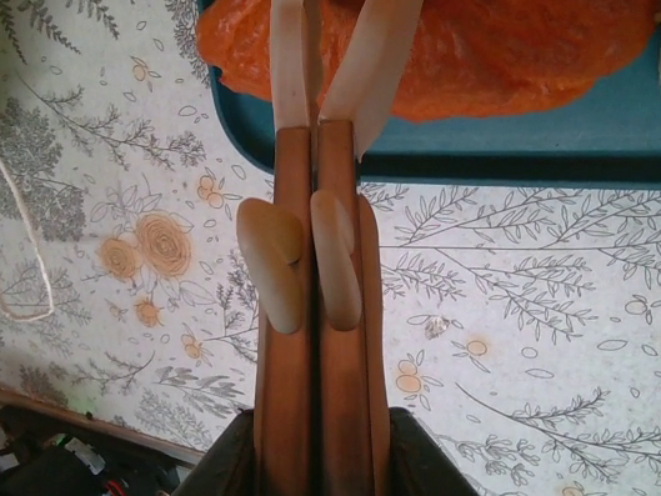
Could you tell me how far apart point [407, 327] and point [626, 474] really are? approx. 11.6 cm
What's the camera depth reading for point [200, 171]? approx. 24.7 cm
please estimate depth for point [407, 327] approx. 23.4 cm
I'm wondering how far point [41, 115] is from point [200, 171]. approx. 11.2 cm
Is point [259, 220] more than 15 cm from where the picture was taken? nope
